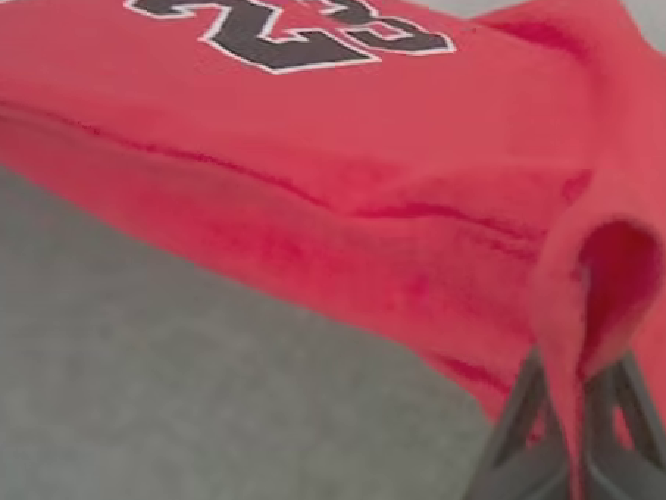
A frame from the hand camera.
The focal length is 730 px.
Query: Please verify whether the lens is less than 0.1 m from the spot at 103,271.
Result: no
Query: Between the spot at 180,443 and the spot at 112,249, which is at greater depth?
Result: the spot at 112,249
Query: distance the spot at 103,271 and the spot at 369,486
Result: 0.100 m
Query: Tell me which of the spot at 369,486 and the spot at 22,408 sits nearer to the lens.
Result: the spot at 369,486
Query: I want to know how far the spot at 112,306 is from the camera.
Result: 0.222 m
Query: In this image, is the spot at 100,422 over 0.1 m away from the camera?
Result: yes
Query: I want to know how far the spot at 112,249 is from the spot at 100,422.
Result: 0.054 m
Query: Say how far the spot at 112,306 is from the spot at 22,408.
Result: 0.032 m
